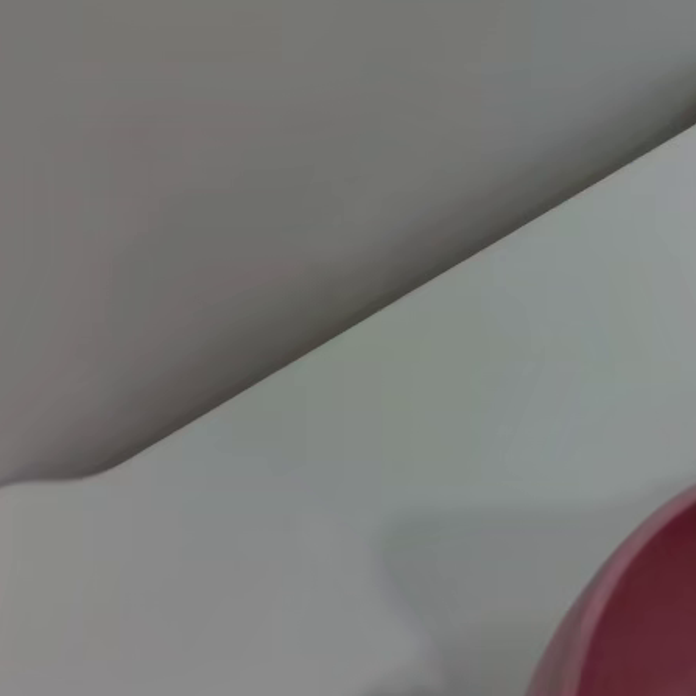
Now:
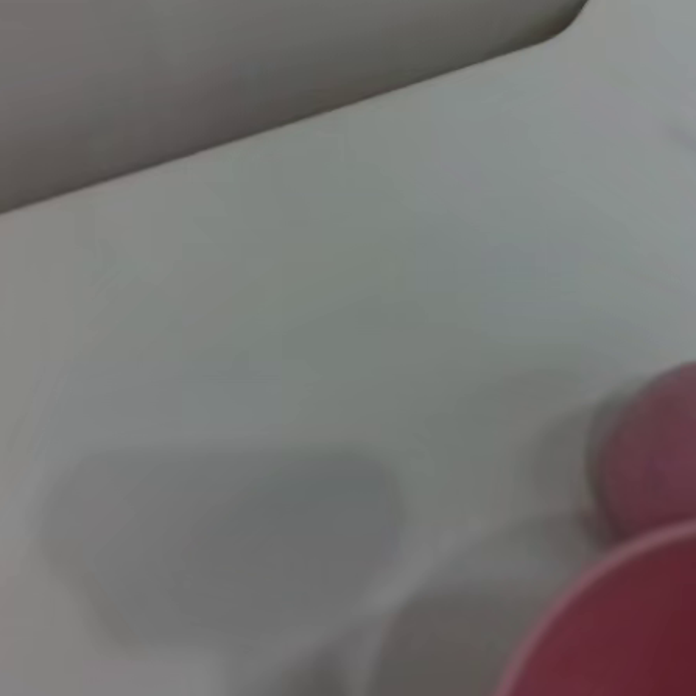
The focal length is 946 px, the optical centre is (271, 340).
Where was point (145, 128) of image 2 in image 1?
[394, 264]
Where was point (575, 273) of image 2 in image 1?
out of view
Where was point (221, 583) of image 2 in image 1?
[526, 641]
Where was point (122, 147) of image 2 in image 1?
[379, 283]
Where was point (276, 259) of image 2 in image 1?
[523, 357]
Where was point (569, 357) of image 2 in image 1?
out of view
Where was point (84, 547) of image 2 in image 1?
[411, 622]
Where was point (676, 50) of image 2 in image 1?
out of view
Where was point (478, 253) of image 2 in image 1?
out of view
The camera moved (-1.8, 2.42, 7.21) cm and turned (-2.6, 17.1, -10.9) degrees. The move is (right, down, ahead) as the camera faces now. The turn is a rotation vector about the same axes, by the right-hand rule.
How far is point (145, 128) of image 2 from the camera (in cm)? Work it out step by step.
In image 1: (394, 264)
Lens distortion: small
With the camera's turn undone = (394, 264) rotated by (2.6, -17.1, 10.9) degrees = (128, 218)
Parallax in y = 218 − 128 = 90 px
Pixels from centre = 218 − 340 = -122 px
Depth = (focal length × move down − pixels from centre × move ahead) / parallax = (946 × 2.42 − (-122) × 7.21) / 90 = (2289.32 − (-879.62)) / 90 = 3168.94 / 90 = 35.2 cm
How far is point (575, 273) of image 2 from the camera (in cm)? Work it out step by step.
In image 1: out of view, so can't triangulate
Estimated depth ≈ 31.9 cm
